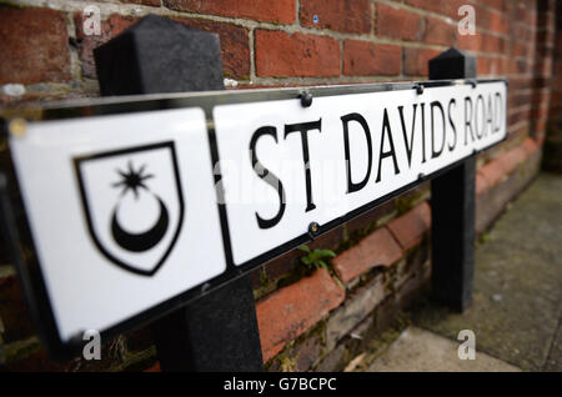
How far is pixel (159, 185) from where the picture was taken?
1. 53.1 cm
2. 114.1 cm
1. 53.1 cm
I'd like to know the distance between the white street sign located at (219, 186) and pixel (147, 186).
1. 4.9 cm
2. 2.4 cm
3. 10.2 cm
3. 10.2 cm
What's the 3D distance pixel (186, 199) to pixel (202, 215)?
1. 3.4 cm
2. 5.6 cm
1. 3.4 cm
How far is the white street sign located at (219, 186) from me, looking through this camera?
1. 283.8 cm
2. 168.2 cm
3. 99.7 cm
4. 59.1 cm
4. 59.1 cm
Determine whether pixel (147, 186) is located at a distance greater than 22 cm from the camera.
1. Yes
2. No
1. Yes
